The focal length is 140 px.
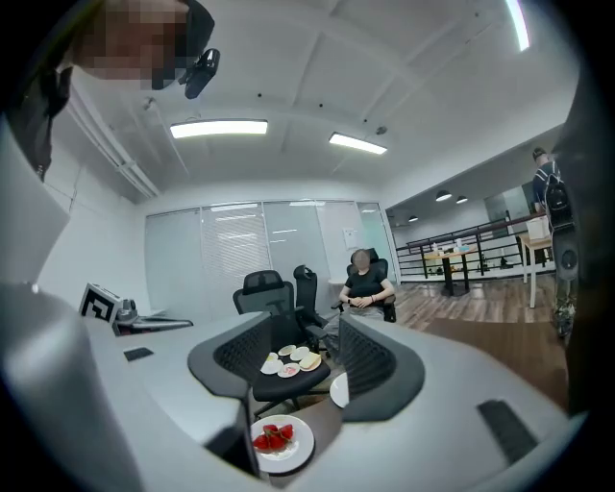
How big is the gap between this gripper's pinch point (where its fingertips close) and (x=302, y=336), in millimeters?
1324

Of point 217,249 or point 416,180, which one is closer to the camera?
point 217,249

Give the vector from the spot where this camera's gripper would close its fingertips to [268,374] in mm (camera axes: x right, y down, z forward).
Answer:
(-251, 808, 633)

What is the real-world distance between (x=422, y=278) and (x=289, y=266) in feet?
10.871

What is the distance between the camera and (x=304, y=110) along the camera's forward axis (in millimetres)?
2049

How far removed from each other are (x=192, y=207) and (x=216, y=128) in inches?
57.17

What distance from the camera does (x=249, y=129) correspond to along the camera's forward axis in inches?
58.86

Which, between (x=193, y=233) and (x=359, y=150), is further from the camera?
(x=359, y=150)

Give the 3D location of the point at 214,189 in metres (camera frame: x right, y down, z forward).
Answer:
(-1.735, -0.995, 2.338)

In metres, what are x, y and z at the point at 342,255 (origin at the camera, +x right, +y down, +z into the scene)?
(0.727, 0.253, 2.990)

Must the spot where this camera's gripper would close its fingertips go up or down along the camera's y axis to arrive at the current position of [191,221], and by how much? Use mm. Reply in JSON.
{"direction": "up", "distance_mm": 428}

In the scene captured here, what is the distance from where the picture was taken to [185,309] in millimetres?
1788

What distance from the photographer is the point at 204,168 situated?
7.657 ft

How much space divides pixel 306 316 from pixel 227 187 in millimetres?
2562

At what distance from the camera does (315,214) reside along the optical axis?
2979 millimetres

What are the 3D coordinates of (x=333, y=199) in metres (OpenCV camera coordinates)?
(0.595, -1.006, 3.220)

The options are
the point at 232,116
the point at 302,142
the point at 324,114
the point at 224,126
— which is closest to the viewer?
the point at 224,126

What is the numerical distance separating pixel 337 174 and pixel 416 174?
1907mm

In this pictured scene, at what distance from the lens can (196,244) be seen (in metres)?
2.067

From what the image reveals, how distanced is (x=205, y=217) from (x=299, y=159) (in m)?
2.382

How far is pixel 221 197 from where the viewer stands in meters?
2.361

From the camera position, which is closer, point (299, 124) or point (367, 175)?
point (299, 124)

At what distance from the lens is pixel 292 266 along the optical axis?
257.2 centimetres

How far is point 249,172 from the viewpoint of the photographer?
2648 mm

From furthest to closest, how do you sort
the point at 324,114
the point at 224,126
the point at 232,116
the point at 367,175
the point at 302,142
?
the point at 367,175
the point at 302,142
the point at 324,114
the point at 232,116
the point at 224,126

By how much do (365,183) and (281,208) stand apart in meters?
2.586

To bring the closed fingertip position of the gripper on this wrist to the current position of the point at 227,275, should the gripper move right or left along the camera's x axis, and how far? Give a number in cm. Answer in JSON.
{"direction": "left", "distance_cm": 130.7}
